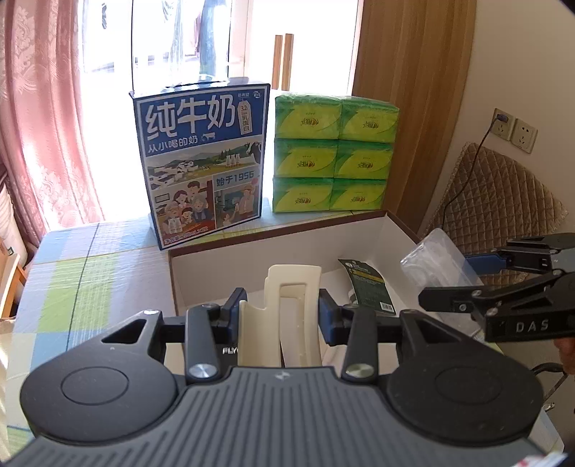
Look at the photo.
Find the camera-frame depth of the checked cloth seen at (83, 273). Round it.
~0.39 m
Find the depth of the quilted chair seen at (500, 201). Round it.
~0.62 m
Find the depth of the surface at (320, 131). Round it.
~0.50 m
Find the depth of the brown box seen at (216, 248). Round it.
~0.34 m
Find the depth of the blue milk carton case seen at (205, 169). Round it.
~0.43 m
